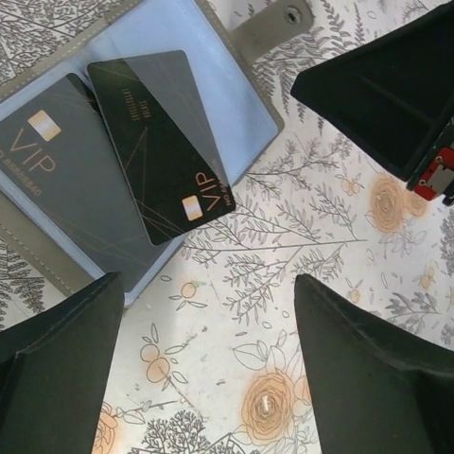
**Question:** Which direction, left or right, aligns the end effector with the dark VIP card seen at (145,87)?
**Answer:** Left.

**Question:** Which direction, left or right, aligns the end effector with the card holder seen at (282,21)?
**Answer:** Right.

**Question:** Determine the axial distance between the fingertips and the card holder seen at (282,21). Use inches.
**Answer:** Approx. 5.5 in.

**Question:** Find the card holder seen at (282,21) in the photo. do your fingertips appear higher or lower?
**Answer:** Lower.

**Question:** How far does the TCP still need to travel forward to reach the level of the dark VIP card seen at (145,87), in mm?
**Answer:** Approx. 91 mm.

